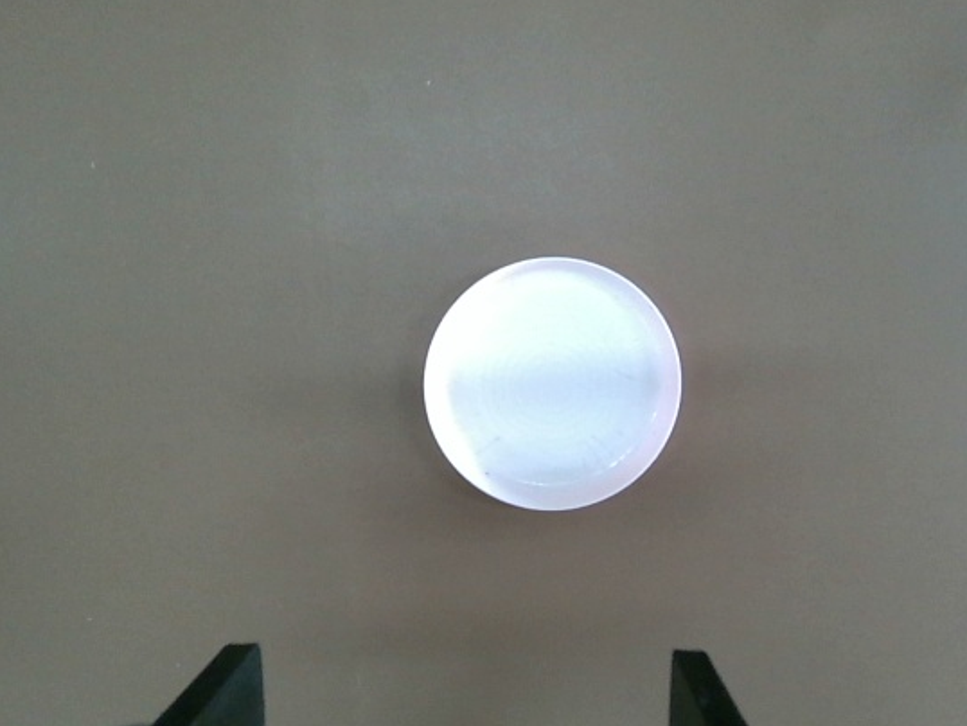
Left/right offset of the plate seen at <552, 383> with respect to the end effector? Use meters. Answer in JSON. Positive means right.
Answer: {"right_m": 0.040}
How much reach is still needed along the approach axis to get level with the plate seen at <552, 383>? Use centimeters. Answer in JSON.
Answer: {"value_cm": 36.1}
